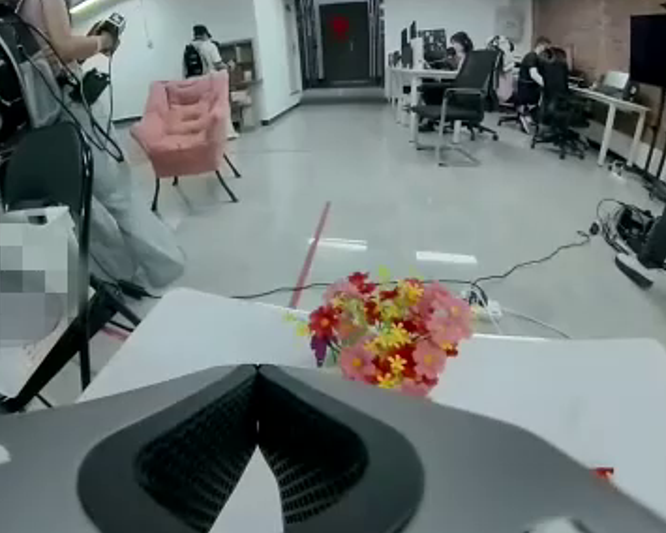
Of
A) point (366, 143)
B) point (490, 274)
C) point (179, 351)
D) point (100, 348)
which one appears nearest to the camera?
point (179, 351)

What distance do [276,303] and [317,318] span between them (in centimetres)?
84.5

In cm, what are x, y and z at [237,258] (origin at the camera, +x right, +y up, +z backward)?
(-45.4, 3.4, -130.7)

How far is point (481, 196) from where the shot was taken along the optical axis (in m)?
1.89

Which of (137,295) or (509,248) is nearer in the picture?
(137,295)

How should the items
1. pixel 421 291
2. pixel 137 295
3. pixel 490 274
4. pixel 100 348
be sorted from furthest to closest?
pixel 490 274
pixel 137 295
pixel 100 348
pixel 421 291

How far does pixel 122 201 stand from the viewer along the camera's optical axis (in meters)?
0.89

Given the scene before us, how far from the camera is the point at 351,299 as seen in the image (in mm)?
282

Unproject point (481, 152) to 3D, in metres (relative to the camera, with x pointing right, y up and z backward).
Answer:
(1.516, 1.065, -2.654)

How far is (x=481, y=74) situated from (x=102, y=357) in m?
3.05

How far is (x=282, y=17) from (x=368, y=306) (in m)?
5.53

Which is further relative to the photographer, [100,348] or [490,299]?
[490,299]

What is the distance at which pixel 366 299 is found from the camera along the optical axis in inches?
11.40

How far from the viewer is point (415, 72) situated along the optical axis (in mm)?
2455

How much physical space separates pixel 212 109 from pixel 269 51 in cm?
281.1

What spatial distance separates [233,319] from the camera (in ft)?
1.53

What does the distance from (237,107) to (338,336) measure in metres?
4.05

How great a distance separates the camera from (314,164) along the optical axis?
7.662 feet

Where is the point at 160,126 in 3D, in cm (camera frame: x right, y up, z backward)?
(-117.7, 97.5, -157.6)

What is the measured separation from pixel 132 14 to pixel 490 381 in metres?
5.62

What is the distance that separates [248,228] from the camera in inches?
59.80

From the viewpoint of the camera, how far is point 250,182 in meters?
2.03
